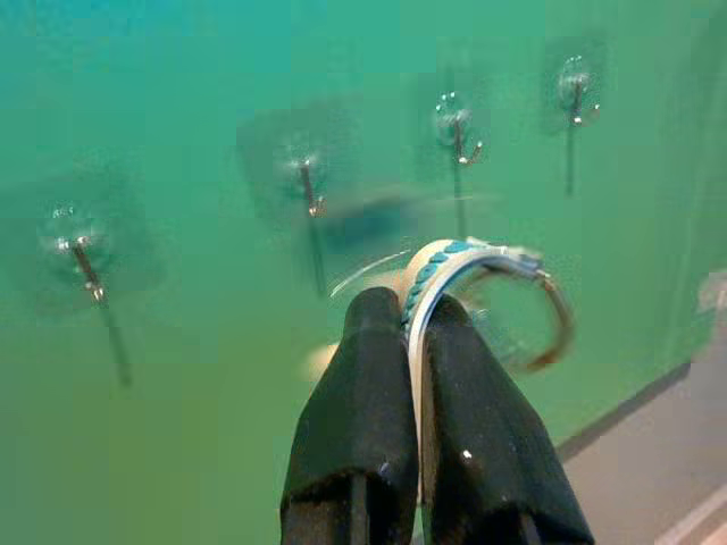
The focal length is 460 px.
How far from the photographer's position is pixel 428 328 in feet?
0.258

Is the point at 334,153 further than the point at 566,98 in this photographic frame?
No

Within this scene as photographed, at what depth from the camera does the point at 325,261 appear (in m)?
0.227

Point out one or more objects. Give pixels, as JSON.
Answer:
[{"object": "clear adhesive hooks", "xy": [308, 187]}, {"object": "metal ring", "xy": [544, 312]}]

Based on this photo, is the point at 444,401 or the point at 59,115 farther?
the point at 59,115

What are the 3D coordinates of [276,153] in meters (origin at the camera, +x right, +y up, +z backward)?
(-0.039, 0.051, -0.198)

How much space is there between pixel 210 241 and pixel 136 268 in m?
0.031

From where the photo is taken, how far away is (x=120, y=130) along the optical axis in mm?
169

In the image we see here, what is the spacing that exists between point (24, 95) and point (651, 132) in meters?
0.347

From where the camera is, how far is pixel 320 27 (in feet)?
0.619

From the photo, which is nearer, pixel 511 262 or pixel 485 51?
pixel 511 262

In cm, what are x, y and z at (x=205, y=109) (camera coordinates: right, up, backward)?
(-6.4, 6.4, -17.9)

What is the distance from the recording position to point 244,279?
211 mm

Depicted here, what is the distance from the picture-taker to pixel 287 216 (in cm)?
21.0

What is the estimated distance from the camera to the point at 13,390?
7.15 inches

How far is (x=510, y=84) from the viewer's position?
241mm

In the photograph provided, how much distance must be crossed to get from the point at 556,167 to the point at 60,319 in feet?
0.877

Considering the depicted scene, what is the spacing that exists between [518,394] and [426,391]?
1.3cm
